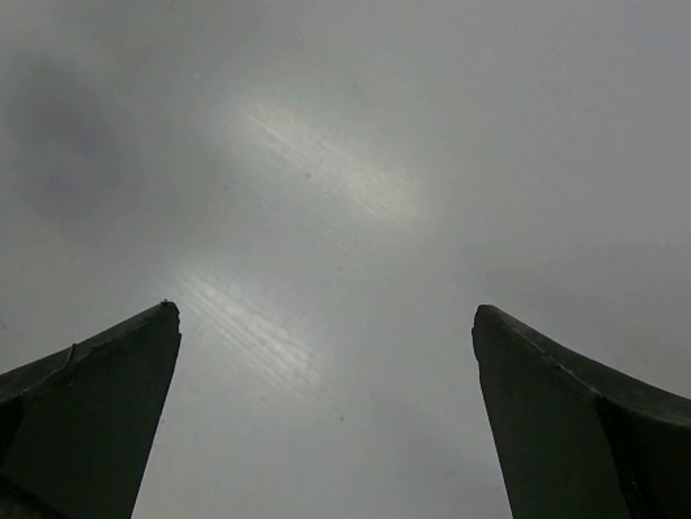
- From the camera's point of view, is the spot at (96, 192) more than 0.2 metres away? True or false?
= true
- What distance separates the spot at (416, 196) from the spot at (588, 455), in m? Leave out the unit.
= 0.276
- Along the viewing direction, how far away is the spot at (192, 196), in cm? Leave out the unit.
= 38.7
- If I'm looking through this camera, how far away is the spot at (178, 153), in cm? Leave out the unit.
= 39.3
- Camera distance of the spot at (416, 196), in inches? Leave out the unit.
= 13.7
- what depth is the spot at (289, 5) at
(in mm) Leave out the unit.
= 382
